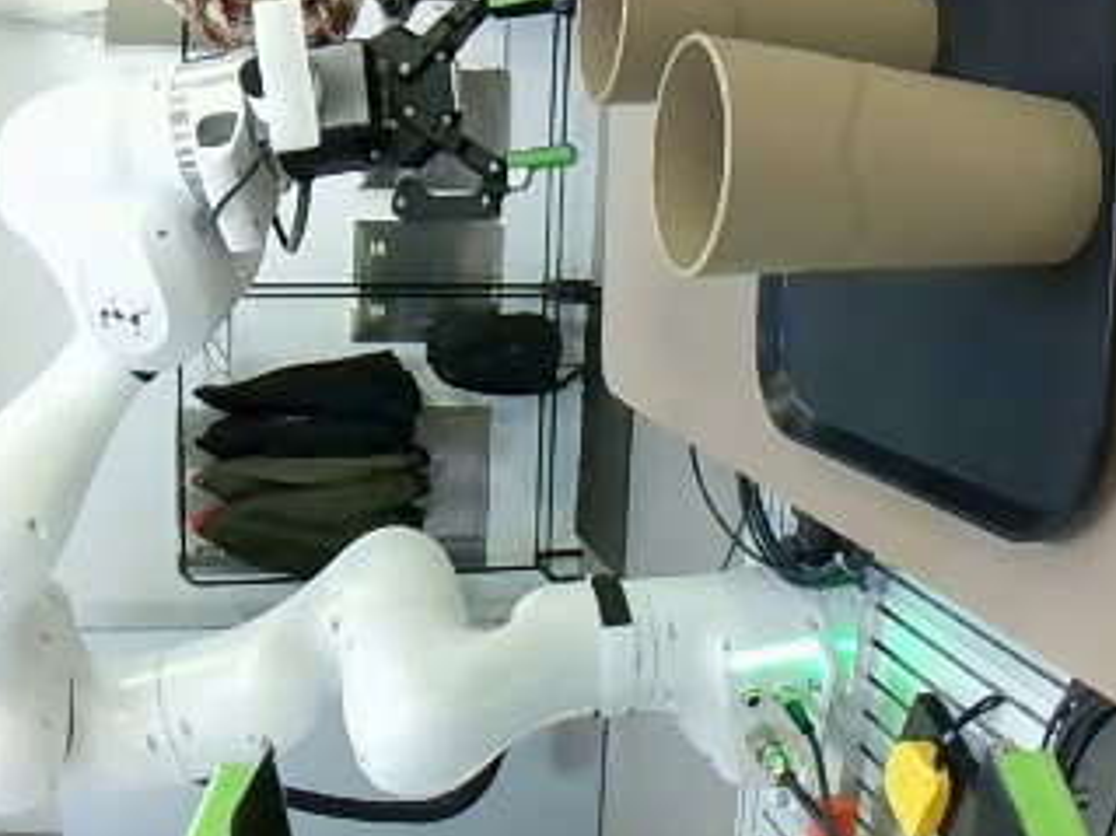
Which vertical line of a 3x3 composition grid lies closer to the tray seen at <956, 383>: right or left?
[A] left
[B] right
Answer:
B
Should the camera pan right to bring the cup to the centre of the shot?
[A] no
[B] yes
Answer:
B
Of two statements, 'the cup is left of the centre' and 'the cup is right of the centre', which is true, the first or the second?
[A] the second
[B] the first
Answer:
A
